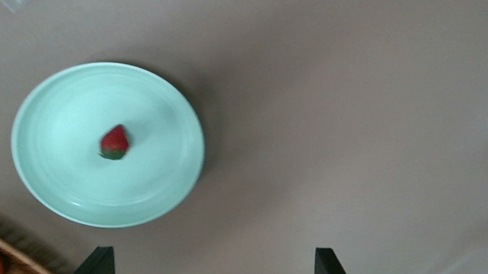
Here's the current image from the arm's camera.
If the length of the pale mint-green plate at (62, 120) is found by multiplying the length of the strawberry at (115, 144) by some factor, would a factor bigger than 1 be wrong?
No.
If the pale mint-green plate at (62, 120) were laid flat and centered on top of the strawberry at (115, 144), would it overhang the edges?
Yes.
